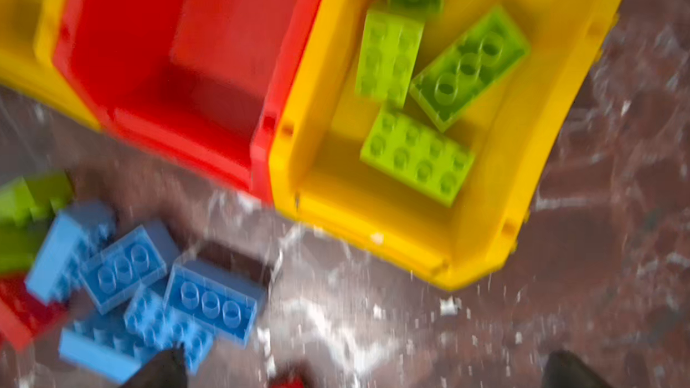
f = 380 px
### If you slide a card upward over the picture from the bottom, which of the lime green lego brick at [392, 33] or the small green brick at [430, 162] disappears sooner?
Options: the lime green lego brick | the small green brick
the small green brick

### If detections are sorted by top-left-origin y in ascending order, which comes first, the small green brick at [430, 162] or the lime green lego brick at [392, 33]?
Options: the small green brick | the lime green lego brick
the lime green lego brick

